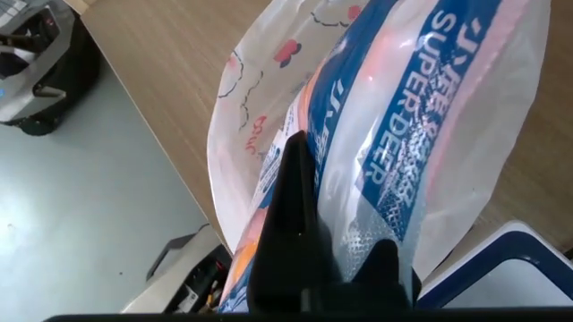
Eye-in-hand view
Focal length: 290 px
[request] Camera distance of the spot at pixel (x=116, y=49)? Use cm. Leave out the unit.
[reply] 42.7
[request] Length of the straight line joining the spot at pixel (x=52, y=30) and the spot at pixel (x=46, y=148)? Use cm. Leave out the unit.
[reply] 56.0
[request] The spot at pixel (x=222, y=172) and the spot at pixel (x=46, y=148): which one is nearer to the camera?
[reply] spot at pixel (x=222, y=172)
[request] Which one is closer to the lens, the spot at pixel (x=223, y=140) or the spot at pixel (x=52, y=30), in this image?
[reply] spot at pixel (x=223, y=140)
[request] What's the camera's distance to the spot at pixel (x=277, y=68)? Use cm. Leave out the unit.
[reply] 28.6
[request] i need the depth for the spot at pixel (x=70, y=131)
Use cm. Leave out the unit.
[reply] 141.6
